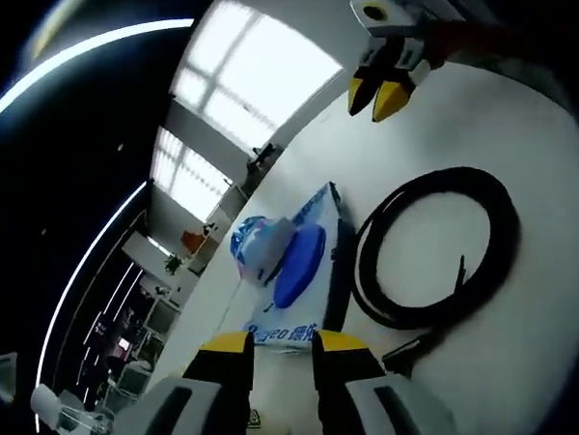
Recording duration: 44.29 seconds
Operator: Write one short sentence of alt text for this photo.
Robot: A tilted wide-angle view shows a black coil and a blue-and-white pack on a white table, with robot grippers nearby.
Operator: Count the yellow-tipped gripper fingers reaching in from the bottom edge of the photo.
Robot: Two fingers
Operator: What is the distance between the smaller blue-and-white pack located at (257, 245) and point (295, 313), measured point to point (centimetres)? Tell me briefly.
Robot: Just about 13.2 centimetres.
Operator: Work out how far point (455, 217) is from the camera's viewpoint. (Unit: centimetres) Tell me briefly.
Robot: Its depth is about 11.5 centimetres.
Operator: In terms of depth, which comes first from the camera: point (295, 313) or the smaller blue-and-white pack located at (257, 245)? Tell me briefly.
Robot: Closer: point (295, 313)
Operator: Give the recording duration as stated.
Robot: 44.29 seconds
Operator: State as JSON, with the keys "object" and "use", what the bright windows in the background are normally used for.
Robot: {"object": "windows", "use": "letting daylight into the room"}
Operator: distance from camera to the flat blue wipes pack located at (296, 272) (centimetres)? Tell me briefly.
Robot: I'd say 20.9 centimetres.
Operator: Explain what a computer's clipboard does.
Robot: It temporarily holds copied or cut data so that it can be pasted elsewhere.
